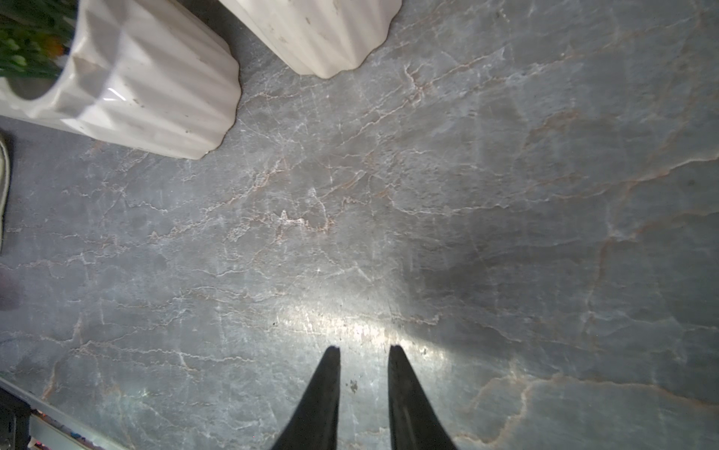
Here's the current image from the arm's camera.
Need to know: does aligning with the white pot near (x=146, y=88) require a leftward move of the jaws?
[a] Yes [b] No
a
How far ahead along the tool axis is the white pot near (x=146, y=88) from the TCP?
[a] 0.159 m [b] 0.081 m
b
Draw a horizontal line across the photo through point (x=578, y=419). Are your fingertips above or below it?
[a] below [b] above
b
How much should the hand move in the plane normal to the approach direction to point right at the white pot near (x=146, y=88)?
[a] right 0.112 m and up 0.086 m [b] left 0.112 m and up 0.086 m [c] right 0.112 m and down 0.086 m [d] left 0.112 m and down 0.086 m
b
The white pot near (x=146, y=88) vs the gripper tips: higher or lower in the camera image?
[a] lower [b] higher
b
